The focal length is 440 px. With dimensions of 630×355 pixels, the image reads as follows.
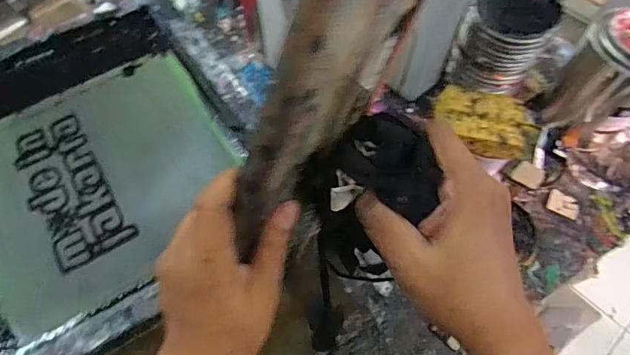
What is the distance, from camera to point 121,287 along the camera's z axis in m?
0.46

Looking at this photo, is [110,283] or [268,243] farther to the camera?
[110,283]

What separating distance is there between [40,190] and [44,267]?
0.358 feet

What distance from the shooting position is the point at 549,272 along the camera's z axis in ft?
1.72

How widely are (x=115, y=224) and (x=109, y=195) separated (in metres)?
0.04

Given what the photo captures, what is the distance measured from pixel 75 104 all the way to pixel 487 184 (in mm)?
587

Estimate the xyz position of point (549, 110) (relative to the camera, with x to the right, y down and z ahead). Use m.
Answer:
(0.326, -0.092, 0.626)

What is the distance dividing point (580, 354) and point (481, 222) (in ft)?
4.39

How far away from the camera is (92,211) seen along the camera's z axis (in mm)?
512

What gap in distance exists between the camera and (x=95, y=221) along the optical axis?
0.50 metres

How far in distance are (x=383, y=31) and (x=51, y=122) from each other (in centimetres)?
53.6

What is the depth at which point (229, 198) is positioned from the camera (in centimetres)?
26.1

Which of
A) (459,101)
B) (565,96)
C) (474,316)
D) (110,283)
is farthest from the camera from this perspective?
(565,96)

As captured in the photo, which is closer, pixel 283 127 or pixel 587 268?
pixel 283 127

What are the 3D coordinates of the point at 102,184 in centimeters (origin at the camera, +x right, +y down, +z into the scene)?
(-26.3, 0.9, 53.1)

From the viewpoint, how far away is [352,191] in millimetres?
266

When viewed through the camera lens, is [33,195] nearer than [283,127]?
No

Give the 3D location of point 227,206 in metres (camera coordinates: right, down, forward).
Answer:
(-0.053, 0.018, 0.261)

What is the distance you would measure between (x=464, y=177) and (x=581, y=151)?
1.525ft

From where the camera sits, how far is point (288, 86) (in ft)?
0.74

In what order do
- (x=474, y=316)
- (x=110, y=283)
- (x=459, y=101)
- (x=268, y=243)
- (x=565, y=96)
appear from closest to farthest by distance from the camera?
(x=474, y=316)
(x=268, y=243)
(x=110, y=283)
(x=459, y=101)
(x=565, y=96)

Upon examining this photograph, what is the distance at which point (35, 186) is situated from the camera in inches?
21.02

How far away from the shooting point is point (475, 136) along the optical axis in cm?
50.8
